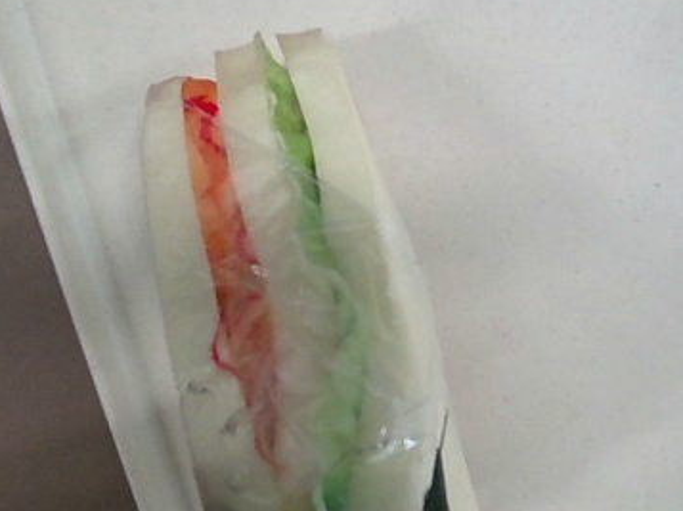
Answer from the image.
### For this image, determine the depth of the surface at (490,129).
about 21.4 cm

### How far is the sandwich near (295,353) from me, looking through this camera?
about 12.8 cm

### How far does the surface at (56,186) lie from the point of view of this shot?
about 21.9 cm

